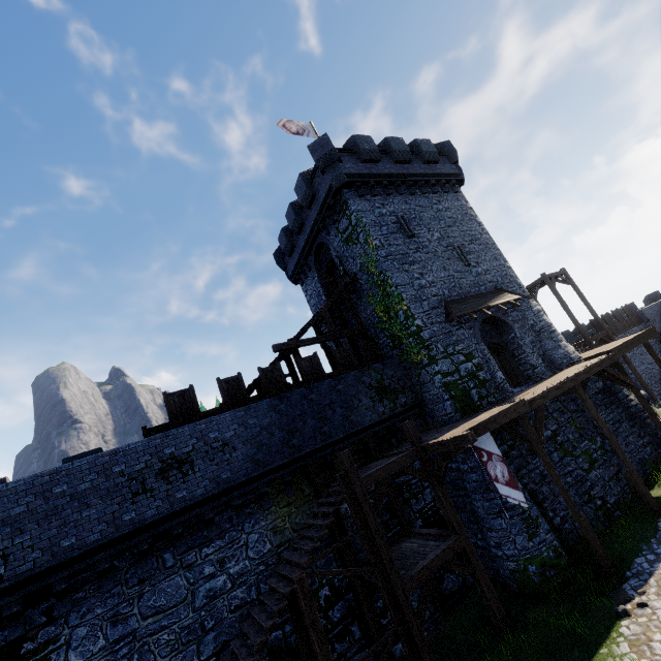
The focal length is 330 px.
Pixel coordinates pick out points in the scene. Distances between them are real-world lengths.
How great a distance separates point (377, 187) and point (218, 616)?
21093mm

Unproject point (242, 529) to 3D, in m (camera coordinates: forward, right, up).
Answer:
(11.73, -3.13, -7.05)

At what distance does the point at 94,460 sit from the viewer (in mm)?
10453

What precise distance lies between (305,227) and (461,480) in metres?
17.7

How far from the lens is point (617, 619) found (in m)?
9.10

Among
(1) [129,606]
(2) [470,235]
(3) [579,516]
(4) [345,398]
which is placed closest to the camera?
(1) [129,606]

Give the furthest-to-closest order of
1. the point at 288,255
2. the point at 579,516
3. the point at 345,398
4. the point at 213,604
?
the point at 288,255, the point at 345,398, the point at 579,516, the point at 213,604

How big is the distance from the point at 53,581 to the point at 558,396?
757 inches

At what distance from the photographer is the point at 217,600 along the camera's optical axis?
10.6 metres

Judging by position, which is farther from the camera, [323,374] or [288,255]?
[288,255]

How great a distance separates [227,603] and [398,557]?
5.89 metres

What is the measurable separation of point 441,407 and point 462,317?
5.04 metres

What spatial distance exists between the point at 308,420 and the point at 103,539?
24.7ft

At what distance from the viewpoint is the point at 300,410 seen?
46.2 feet

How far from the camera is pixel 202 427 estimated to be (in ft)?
40.0

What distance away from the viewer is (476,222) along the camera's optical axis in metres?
22.1

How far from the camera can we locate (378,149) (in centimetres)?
2005

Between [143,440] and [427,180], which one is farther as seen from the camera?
[427,180]

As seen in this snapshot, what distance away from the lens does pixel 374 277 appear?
18203 millimetres

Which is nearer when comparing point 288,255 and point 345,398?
point 345,398

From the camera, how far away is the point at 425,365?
1630 centimetres

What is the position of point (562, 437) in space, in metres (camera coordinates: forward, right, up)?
(15.61, 10.95, -5.05)

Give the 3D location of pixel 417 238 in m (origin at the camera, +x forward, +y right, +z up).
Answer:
(19.30, 5.10, 5.40)
